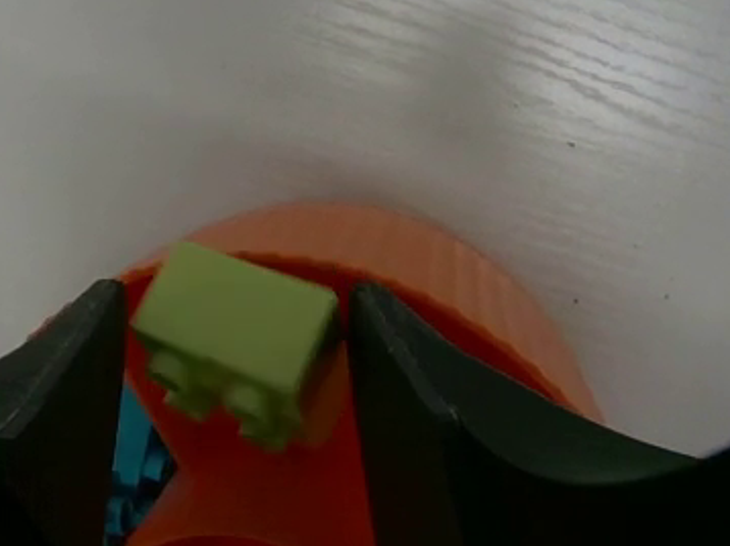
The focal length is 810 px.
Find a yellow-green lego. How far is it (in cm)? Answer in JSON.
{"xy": [231, 331], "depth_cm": 13.7}
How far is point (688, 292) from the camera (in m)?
0.220
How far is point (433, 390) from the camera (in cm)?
9.3
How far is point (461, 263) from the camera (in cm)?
18.9
